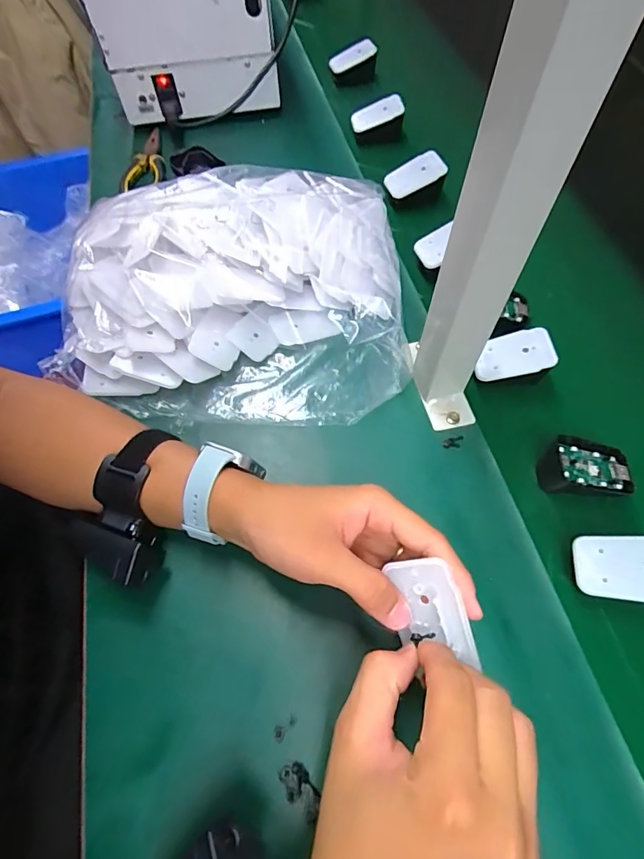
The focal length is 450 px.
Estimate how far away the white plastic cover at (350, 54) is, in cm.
70.0
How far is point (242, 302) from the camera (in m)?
0.393
